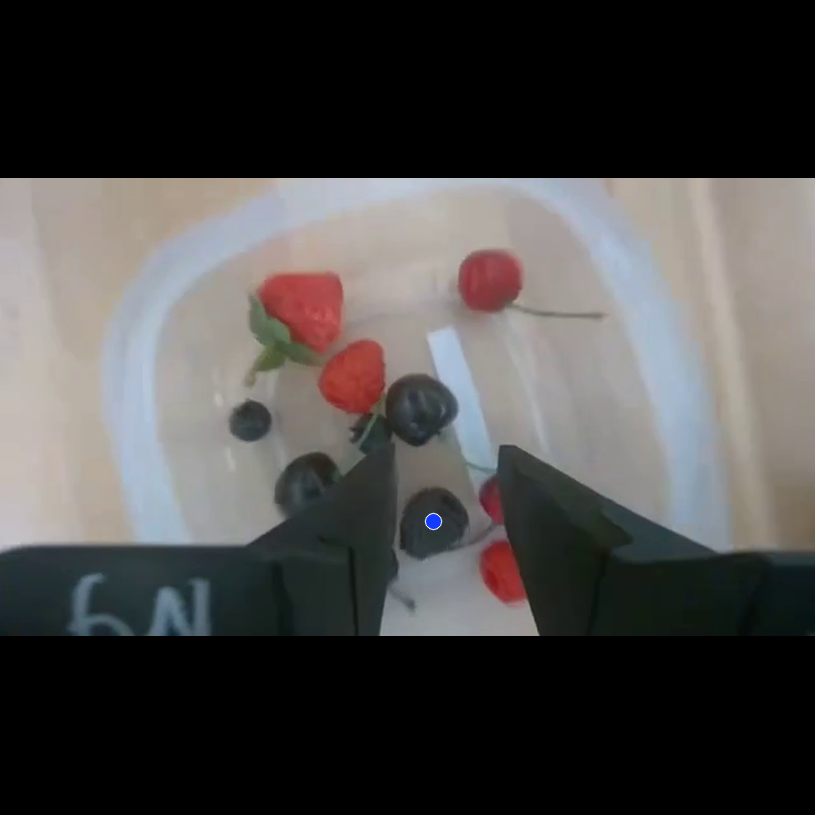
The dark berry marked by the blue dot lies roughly 0.044 metres from the fingertips.
